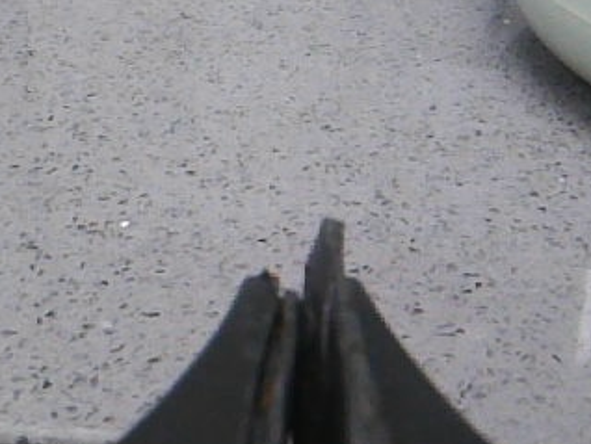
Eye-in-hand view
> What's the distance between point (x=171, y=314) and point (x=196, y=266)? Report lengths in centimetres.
1.8
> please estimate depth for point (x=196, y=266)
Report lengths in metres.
0.228
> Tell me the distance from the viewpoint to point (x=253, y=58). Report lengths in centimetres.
32.9
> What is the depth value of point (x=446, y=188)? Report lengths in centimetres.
26.5
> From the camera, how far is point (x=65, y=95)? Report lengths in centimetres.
29.5
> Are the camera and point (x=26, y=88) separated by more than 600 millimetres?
no
